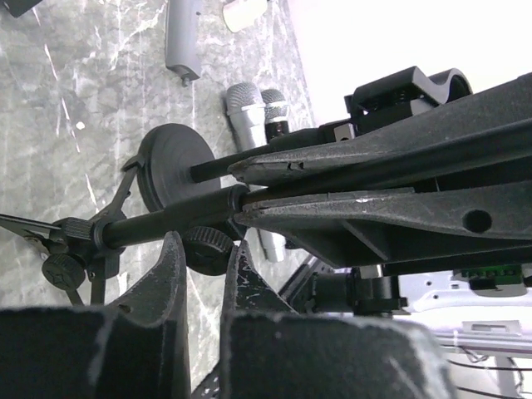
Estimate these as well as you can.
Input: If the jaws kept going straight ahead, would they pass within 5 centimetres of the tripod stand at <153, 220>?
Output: Yes
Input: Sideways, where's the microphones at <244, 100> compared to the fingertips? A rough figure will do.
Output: Right by 2 centimetres
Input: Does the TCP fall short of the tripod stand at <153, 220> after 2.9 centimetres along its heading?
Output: No
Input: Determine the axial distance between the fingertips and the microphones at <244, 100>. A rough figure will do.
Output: 29 centimetres
